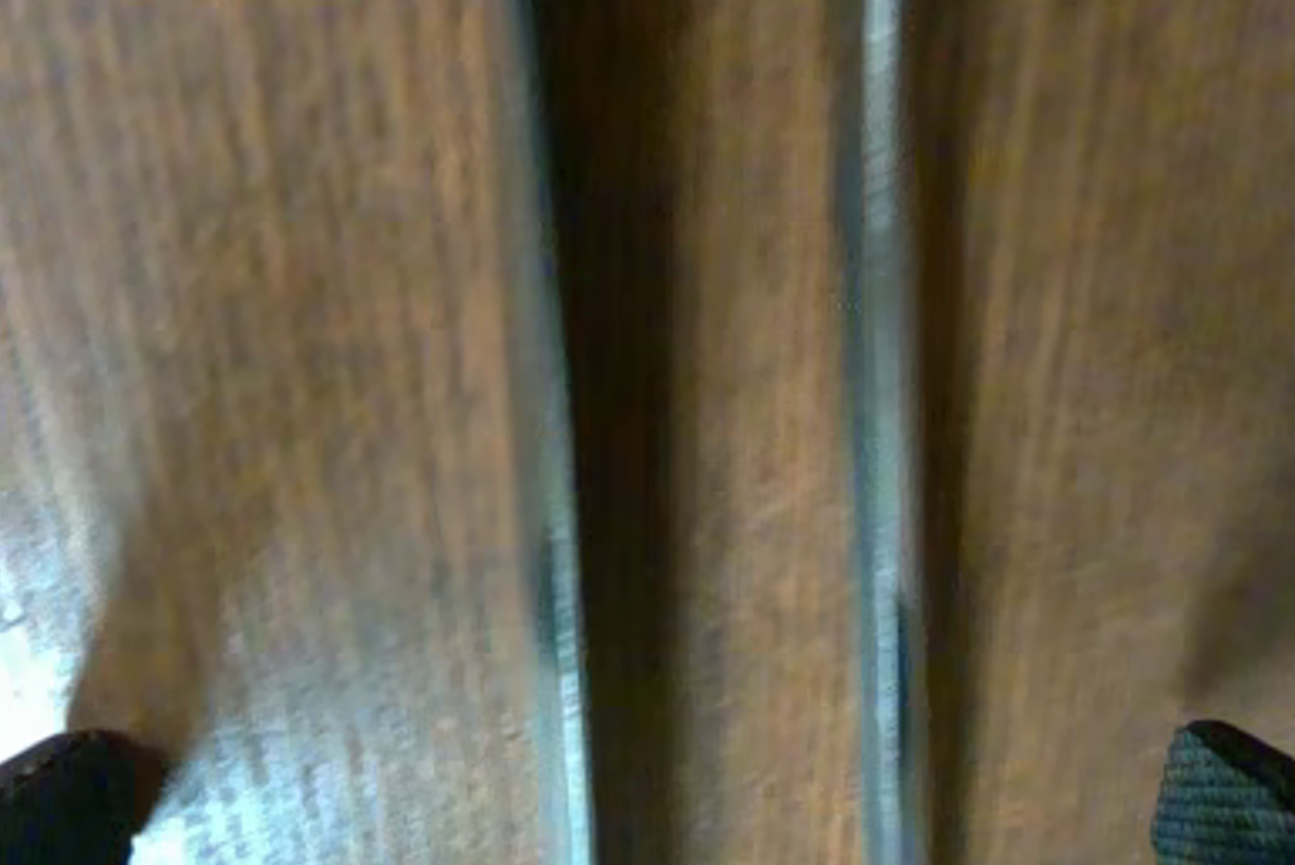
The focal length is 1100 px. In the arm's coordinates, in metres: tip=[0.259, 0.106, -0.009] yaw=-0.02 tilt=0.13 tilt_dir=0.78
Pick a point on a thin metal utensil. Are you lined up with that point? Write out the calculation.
Thin metal utensil: pixel (882, 503)
Where the gripper would land: (633, 741)
Offset right in the image ≈ 0.022 m
Offset up in the image ≈ 0.023 m
Image right, in the arm's axes = (cos(yaw), sin(yaw)) = (cos(-0.02), sin(-0.02)) = (1.000, -0.020)
Image up, in the arm's axes = (-sin(yaw), cos(yaw)) = (0.020, 1.000)
Move = offset right × image right + offset up × image up = 0.022 × (1.000, -0.020) + 0.023 × (0.020, 1.000) = (0.022, 0.023) m
Target = tip + move = (0.259, 0.106) + (0.022, 0.023) = (0.281, 0.129) m
Distance to move = √(0.022² + 0.023²) = 0.032 m
Lined up (within 0.02 m)? 0.032 ≥ 0.02, so no
